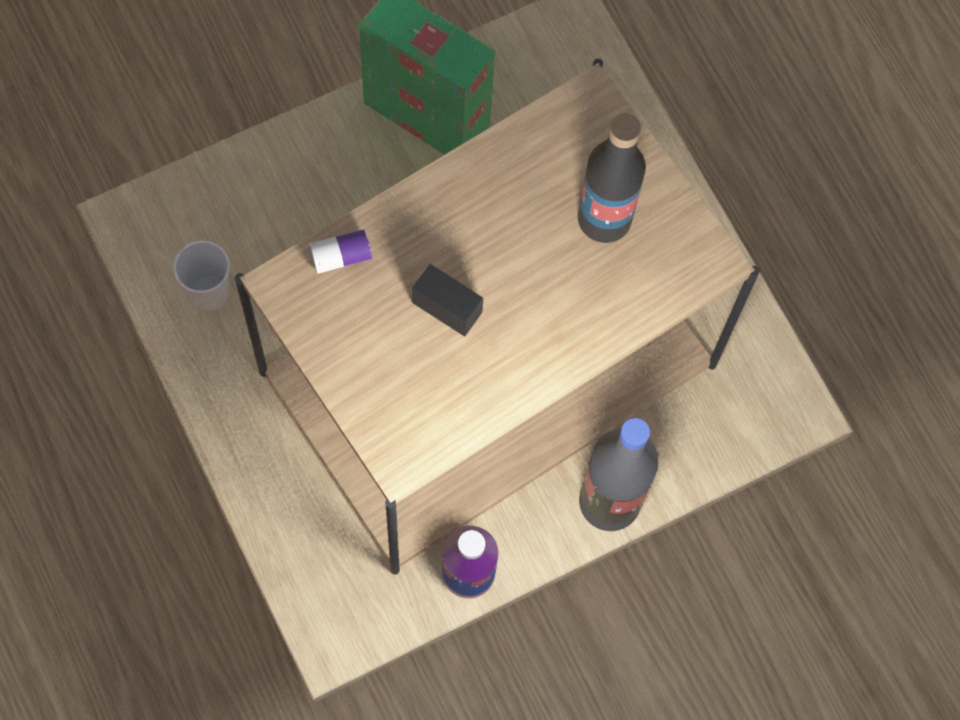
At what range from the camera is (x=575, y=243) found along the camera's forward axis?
2120mm

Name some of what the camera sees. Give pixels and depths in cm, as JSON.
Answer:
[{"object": "bottle", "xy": [469, 561], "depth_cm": 221.0}]

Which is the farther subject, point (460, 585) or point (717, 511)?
point (717, 511)

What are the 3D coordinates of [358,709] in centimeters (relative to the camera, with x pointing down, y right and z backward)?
(52.1, -18.1, -291.1)

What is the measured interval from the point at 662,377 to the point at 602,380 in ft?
0.244

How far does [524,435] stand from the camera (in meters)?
2.378

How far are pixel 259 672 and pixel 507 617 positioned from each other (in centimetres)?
38.2

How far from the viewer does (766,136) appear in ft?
10.577

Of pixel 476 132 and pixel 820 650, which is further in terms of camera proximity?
pixel 820 650

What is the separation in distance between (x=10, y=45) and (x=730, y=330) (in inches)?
59.61

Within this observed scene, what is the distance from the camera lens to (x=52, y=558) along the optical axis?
2970 millimetres

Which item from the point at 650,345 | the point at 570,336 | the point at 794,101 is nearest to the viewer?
the point at 570,336

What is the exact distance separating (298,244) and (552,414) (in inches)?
17.35

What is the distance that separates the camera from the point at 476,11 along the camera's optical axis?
10.768ft

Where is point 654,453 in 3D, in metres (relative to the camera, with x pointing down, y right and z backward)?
(0.105, 0.195, -2.186)

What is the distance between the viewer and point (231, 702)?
2909 mm

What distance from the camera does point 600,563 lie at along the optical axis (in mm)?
2990

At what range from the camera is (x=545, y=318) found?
2092 mm
